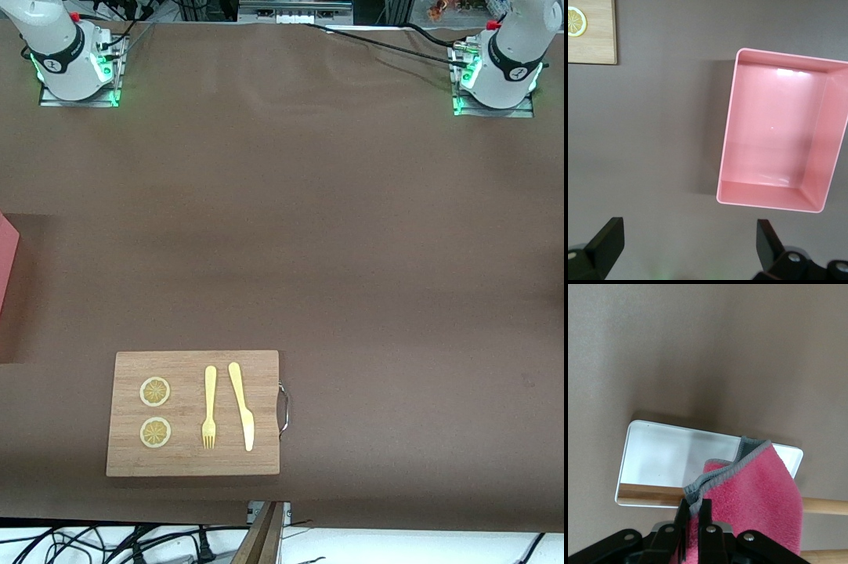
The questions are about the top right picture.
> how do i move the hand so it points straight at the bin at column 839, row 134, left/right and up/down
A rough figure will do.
29 cm right, then 4 cm up
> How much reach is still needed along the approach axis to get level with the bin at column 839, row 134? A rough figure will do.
31 cm
